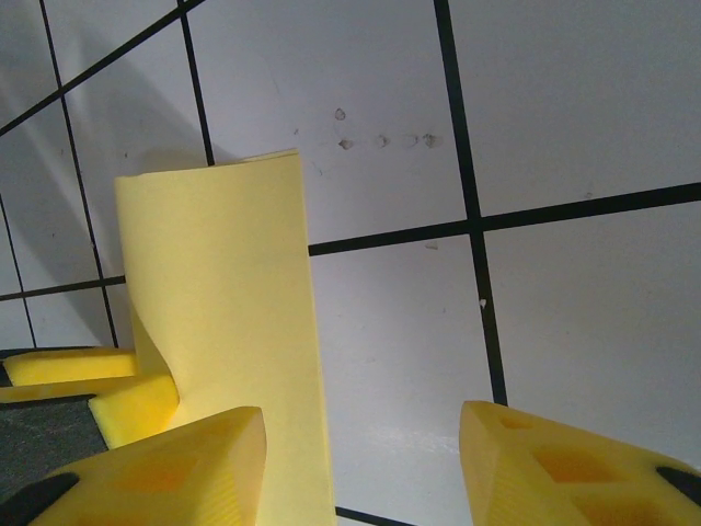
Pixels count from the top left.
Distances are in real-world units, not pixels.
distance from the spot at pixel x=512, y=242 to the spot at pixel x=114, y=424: 144 mm.
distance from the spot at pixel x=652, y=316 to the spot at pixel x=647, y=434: 30 mm.
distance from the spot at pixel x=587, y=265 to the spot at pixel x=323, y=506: 132 mm.
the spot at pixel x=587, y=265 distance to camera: 108 mm.
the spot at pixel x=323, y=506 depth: 169 mm.
